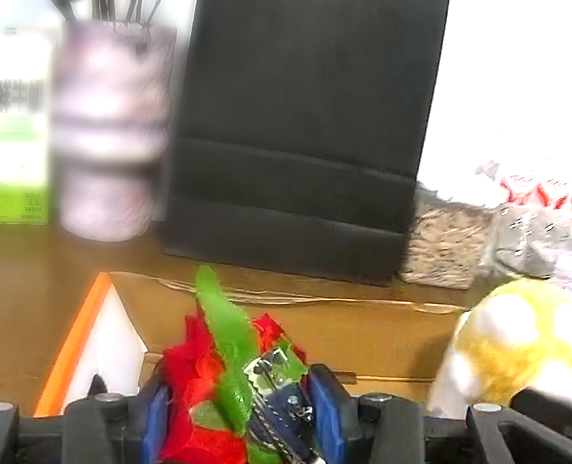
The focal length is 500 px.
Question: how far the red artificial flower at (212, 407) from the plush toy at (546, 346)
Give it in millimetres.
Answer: 125 millimeters.

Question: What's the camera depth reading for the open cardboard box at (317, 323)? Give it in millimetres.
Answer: 365 millimeters.

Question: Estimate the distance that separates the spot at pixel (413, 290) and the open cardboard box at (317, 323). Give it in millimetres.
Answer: 238 millimeters.

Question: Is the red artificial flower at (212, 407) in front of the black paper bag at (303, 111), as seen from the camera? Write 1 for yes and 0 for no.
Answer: 1

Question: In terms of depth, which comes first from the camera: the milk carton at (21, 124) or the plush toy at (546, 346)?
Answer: The plush toy.

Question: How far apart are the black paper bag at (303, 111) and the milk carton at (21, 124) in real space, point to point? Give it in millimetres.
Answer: 318 millimeters.

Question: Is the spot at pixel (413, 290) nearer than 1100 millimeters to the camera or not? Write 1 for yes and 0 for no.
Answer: 1

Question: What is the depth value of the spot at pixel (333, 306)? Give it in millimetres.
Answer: 362 millimeters.

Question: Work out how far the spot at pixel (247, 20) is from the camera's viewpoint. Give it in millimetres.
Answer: 478 millimeters.

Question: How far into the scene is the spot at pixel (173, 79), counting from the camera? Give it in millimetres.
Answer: 560 millimeters.

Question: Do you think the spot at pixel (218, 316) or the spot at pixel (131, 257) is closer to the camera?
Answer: The spot at pixel (218, 316).

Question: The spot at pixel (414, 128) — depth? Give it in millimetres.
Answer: 507 millimeters.

